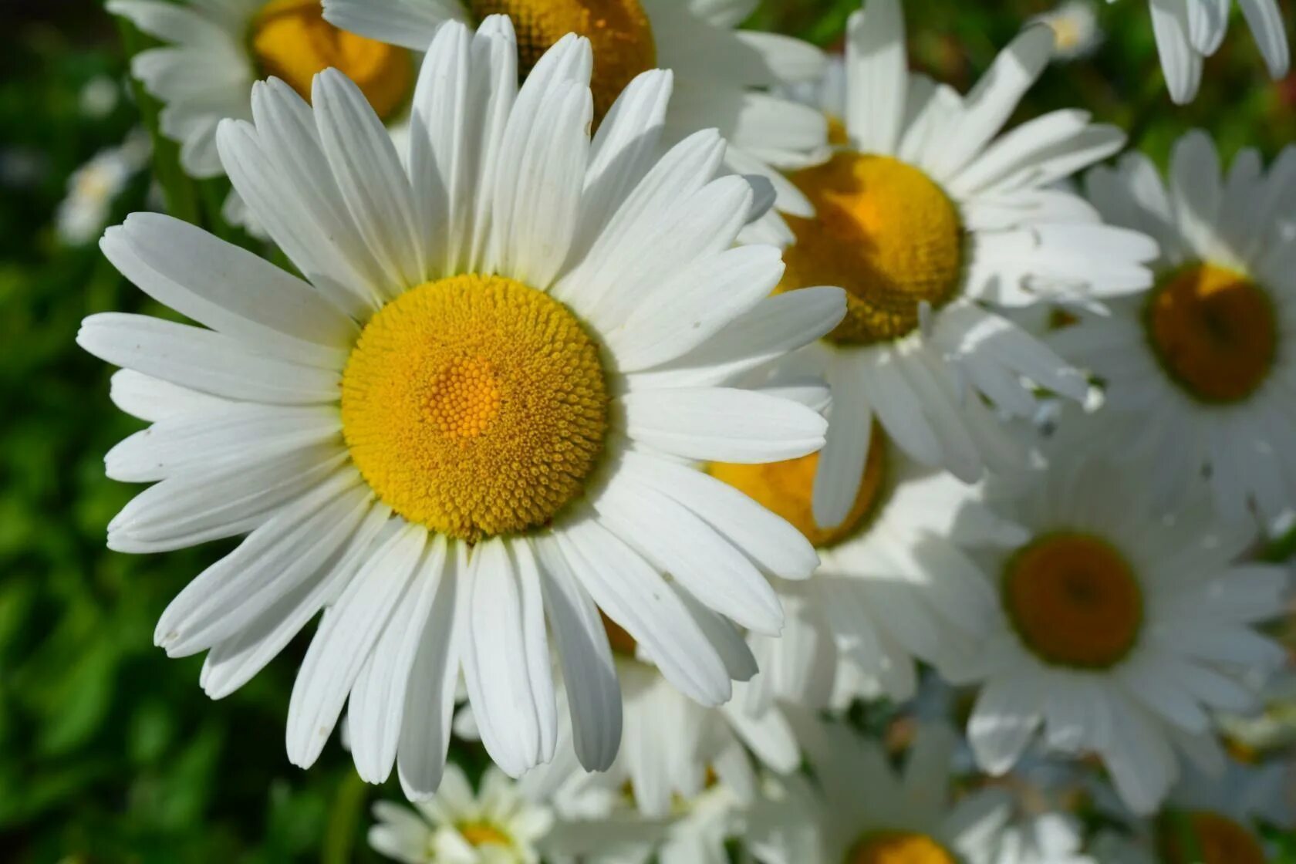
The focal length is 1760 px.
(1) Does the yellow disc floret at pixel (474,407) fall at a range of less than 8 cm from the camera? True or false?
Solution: False
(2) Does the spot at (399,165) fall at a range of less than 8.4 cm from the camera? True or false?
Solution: False
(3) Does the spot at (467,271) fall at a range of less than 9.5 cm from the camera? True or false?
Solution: False
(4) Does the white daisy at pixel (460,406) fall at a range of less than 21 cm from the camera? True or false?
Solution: True
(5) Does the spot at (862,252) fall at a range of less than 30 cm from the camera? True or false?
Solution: True
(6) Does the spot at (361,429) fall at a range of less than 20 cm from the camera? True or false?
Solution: True
